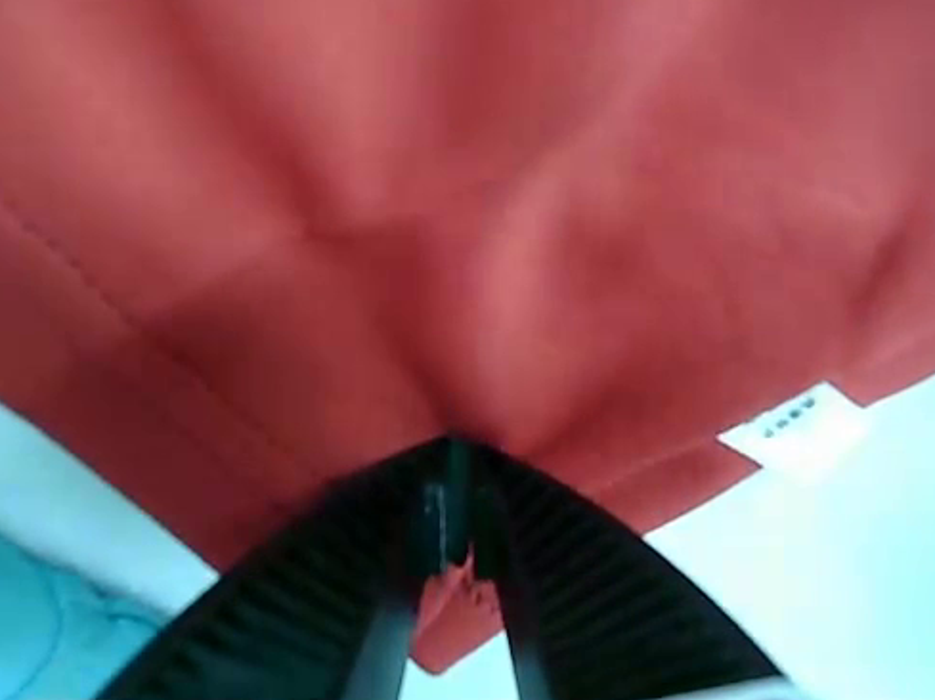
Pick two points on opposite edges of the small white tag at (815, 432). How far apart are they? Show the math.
Real span ~ 1.5 cm
Edge pixels: (757, 463), (861, 409)
Span in the image = sqrt((861 - 757)**2 + (463 - 409)**2) = 117 px
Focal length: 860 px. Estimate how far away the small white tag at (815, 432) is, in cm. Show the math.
Distance from the camera = focal length * real span / span in the image = 860 * 1.5 / 117 = 11.0 cm
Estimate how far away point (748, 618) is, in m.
0.134
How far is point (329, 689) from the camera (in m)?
0.082
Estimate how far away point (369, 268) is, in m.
0.114
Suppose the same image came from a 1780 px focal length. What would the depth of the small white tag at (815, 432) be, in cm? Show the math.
Distance from the camera = focal length * real span / span in the image = 1780 * 1.5 / 117 = 22.8 cm
